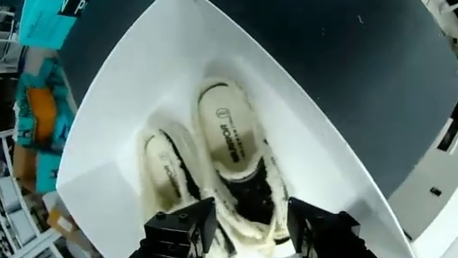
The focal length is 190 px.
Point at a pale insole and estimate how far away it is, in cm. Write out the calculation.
Pixel: (226, 118)
Opposite edges: (205, 136), (254, 120)
Size in pixels = sqrt((254 - 205)**2 + (136 - 120)**2) = 52 px
Physical size ~ 6.0 cm
Distance from the camera = focal length * physical size / size in pixels = 190 * 6.0 / 52 = 21.9 cm
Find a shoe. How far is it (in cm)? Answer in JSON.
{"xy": [244, 181], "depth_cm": 18.9}
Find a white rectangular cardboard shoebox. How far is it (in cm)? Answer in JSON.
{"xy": [183, 41], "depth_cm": 18.6}
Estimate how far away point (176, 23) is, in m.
0.15
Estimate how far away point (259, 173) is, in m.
0.19
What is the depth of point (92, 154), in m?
0.19
